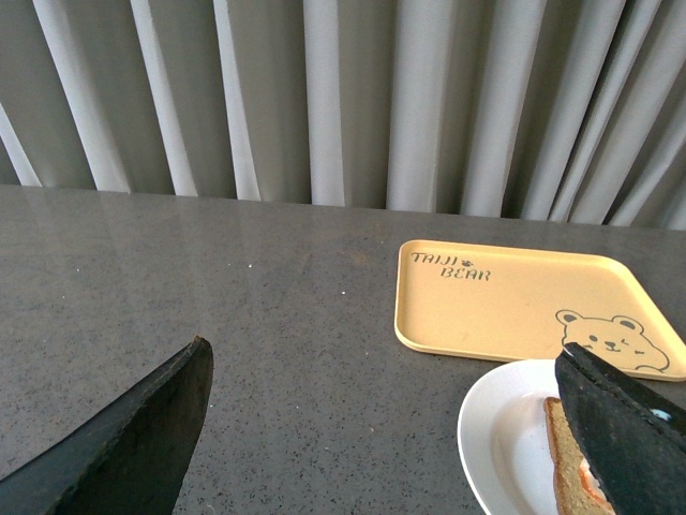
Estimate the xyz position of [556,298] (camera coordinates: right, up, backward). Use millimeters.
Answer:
(264, -44, -525)

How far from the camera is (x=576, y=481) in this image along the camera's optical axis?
306mm

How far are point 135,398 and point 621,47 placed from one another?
0.682 metres

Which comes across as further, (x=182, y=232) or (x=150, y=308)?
(x=182, y=232)

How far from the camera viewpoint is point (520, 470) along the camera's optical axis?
1.093ft

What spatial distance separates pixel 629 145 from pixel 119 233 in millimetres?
776

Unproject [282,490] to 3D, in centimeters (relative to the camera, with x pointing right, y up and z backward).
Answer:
(-4.5, -17.0, -31.7)

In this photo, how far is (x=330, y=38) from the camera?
0.581 m

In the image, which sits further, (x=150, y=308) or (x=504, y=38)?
(x=504, y=38)

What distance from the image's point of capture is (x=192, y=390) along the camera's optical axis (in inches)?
3.46

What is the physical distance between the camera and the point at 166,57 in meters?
0.617

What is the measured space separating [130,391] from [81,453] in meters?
0.016

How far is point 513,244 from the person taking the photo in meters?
0.647

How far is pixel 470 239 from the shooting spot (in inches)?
25.80

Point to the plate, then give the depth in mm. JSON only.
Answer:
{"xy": [503, 428], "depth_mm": 355}

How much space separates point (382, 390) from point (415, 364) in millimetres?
50

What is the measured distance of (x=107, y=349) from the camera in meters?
0.442

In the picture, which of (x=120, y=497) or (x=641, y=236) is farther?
(x=641, y=236)
